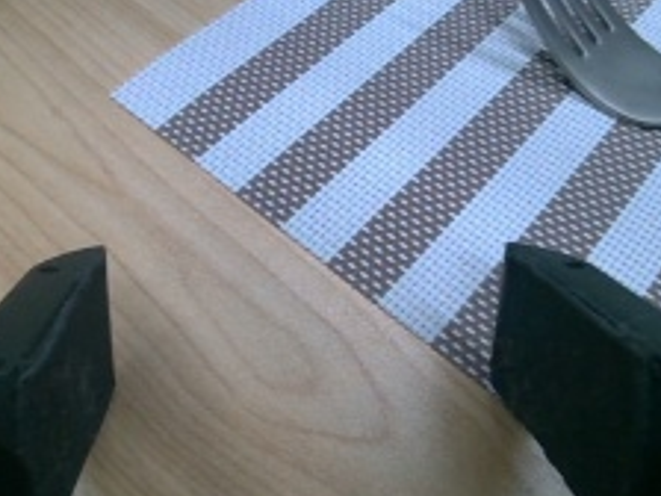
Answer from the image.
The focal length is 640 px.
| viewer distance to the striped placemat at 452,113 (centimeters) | 14 |
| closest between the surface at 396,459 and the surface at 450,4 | surface at 396,459 |
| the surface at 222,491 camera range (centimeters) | 9 |
